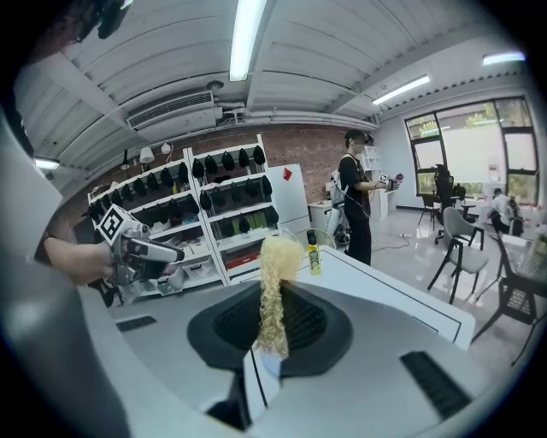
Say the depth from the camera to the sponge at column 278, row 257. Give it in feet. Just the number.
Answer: 0.3
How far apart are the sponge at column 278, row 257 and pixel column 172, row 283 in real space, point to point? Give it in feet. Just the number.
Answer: 7.0
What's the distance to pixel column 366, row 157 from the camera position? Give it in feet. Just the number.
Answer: 9.1
